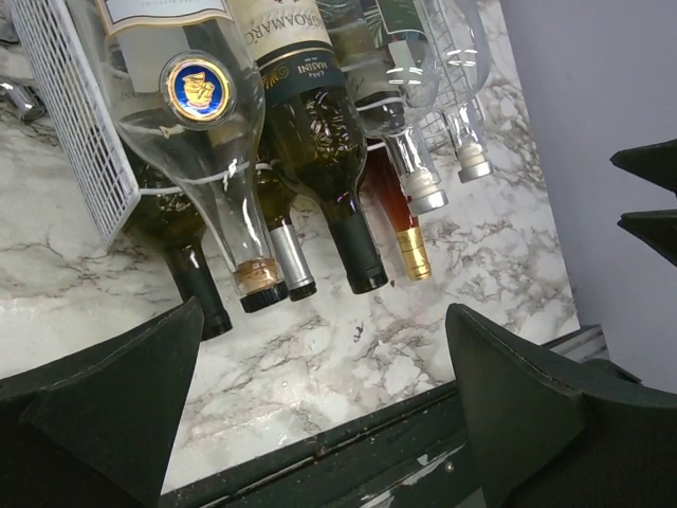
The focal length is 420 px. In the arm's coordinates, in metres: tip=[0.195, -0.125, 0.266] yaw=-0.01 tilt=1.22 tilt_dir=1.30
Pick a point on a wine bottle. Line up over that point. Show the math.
Wine bottle: at (276, 196)
Going straight down, the gripper lands at: (159, 346)
Offset right in the image ≈ 0.058 m
Offset up in the image ≈ 0.119 m
Image right, in the arm's axes = (cos(yaw), sin(yaw)) = (cos(-0.01), sin(-0.01)) = (1.000, -0.010)
Image up, in the arm's axes = (-sin(yaw), cos(yaw)) = (0.010, 1.000)
Move = offset right × image right + offset up × image up = 0.058 × (1.000, -0.010) + 0.119 × (0.010, 1.000) = (0.059, 0.118) m
Target = tip + move = (0.195, -0.125) + (0.059, 0.118) = (0.254, -0.007) m
Distance to move = √(0.059² + 0.118²) = 0.132 m
Lined up before moving (within 0.02 m)? 0.132 ≥ 0.02, so no
